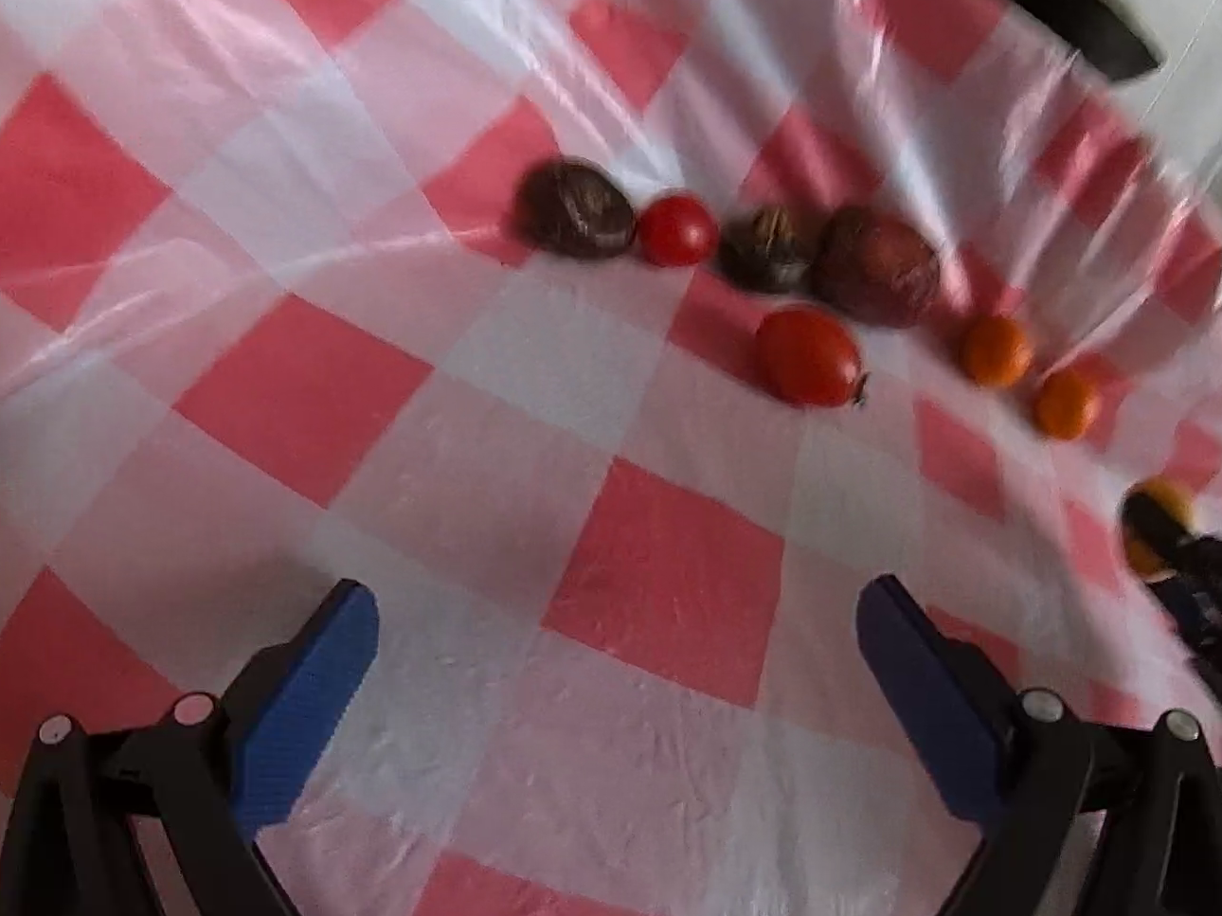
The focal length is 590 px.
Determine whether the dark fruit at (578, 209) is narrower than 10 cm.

yes

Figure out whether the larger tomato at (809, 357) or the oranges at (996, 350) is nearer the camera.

The larger tomato sits closer.

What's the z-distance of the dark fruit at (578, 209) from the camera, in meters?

Roughly 0.20 m from the viewpoint.

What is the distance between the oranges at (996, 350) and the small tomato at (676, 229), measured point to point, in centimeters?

Looks like 18 cm.

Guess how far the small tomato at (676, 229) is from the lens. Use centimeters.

Maybe 21 cm.

